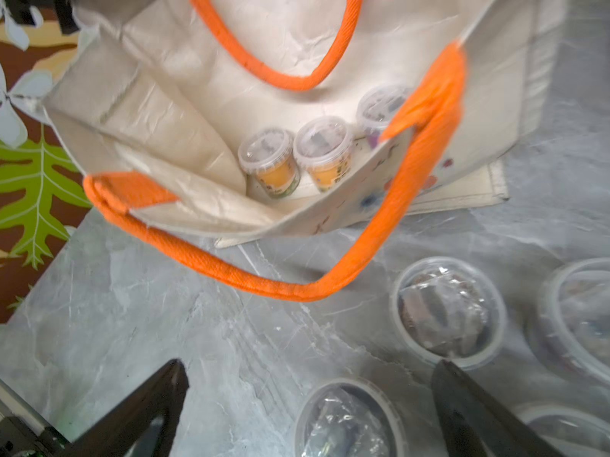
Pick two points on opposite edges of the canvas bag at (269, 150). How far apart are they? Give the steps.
Actual size ~ 28.4 cm
Edges: (67, 150), (505, 150)
Size in the image = 505 - 67 = 438 px
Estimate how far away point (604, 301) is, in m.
0.15
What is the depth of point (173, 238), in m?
0.17
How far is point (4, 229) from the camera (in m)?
0.44
